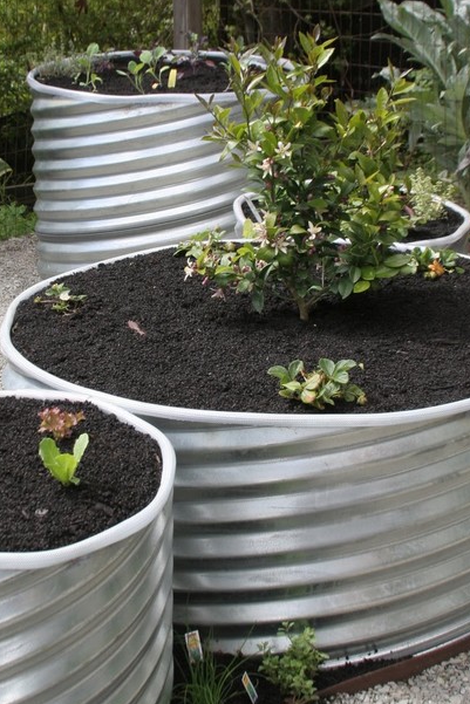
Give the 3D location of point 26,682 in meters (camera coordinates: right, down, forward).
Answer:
(-0.35, 0.55, 1.93)

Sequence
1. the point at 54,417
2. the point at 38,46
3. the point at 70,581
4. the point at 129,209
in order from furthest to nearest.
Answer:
the point at 38,46
the point at 129,209
the point at 54,417
the point at 70,581

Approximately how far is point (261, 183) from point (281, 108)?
202mm

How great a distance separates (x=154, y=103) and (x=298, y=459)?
2520mm

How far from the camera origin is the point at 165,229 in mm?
4638

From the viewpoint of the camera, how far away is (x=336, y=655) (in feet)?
8.17

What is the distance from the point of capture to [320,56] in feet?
9.39

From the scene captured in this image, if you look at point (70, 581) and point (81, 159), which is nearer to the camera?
point (70, 581)

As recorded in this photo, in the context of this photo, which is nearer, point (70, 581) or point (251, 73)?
point (70, 581)

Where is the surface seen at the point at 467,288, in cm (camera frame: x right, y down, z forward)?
(65, -18, 324)

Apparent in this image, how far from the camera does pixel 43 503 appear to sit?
2089 mm

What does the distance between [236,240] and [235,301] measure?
361mm

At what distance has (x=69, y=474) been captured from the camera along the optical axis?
2101mm

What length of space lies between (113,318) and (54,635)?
122 centimetres

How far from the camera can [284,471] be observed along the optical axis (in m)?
2.36

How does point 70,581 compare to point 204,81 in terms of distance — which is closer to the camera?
point 70,581

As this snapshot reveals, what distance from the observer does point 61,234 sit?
15.8ft

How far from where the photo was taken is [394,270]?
285cm

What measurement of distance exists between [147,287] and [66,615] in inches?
56.5

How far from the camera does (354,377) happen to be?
2644 mm

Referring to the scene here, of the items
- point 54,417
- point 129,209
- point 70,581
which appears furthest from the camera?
point 129,209

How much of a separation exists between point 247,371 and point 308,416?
37cm

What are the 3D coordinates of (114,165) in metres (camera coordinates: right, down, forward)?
(-0.49, -0.76, 4.58)
